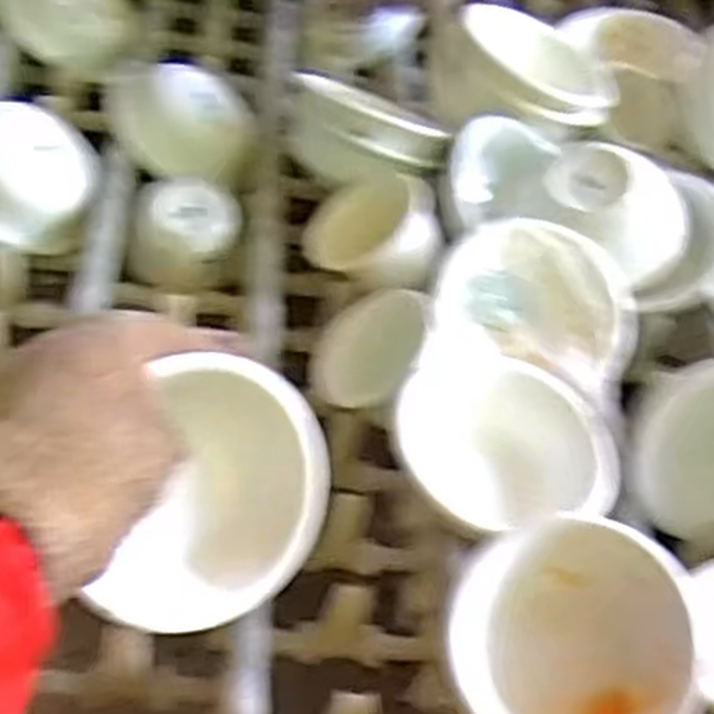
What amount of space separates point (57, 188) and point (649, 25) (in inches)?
20.29

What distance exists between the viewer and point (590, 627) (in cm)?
49.0

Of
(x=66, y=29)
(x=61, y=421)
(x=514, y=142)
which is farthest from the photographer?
(x=66, y=29)

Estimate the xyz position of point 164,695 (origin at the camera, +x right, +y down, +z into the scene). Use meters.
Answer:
(-0.089, 0.157, 0.488)

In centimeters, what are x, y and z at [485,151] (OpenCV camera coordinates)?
(8.4, -13.6, 67.3)

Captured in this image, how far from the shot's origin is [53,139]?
686 mm

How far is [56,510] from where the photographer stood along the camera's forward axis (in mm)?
348

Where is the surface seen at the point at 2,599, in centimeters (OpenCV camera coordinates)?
(-11.1, 7.6, 33.0)

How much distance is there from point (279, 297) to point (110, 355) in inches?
9.61

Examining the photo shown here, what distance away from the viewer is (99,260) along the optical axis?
635 millimetres

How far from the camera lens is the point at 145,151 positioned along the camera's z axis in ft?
2.359

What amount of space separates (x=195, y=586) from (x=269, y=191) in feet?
1.106

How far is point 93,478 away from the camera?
36.1 centimetres

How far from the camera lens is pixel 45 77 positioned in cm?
79.3

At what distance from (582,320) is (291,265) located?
194 mm

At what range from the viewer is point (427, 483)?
0.503 meters

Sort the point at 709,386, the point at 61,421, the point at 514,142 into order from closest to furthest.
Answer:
the point at 61,421, the point at 709,386, the point at 514,142

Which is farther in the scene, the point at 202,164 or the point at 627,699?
the point at 202,164

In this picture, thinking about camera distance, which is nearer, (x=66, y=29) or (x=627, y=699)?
(x=627, y=699)

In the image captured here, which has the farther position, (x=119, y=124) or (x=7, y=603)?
(x=119, y=124)

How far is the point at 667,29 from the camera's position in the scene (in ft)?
2.837

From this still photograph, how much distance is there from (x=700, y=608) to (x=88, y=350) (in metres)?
0.330

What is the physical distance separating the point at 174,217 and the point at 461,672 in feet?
1.176
